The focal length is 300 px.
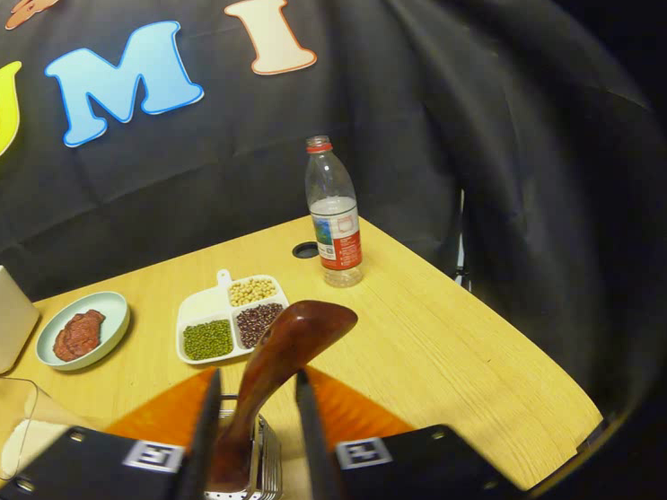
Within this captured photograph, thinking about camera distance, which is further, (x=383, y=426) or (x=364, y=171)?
(x=364, y=171)

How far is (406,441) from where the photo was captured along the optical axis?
71 millimetres

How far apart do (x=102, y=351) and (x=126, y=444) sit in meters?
0.369

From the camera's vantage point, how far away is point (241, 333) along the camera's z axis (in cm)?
32.3

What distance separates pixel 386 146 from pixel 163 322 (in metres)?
0.628

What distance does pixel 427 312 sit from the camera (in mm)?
326

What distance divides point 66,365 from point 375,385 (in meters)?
0.418

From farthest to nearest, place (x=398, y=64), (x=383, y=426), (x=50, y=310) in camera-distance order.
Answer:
(x=398, y=64)
(x=50, y=310)
(x=383, y=426)

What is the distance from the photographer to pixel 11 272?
0.416 meters

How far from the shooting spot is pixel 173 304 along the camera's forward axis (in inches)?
15.93

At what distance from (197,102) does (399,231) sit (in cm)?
59.8

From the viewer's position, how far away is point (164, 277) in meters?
0.481

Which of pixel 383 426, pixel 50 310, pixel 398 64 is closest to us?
pixel 383 426

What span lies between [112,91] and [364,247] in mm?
664

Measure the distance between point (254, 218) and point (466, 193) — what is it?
1.678ft

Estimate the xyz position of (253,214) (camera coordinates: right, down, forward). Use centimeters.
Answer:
(-18.9, -9.6, 66.7)

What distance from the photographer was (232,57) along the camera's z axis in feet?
1.617

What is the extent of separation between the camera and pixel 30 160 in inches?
14.26

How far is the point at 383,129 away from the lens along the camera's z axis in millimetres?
632

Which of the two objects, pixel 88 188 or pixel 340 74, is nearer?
pixel 88 188

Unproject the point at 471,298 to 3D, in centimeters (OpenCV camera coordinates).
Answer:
(17.9, 6.7, 33.1)

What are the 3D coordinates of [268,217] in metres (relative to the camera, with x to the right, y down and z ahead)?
(-0.155, -0.089, 0.684)

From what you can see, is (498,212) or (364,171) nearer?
(498,212)
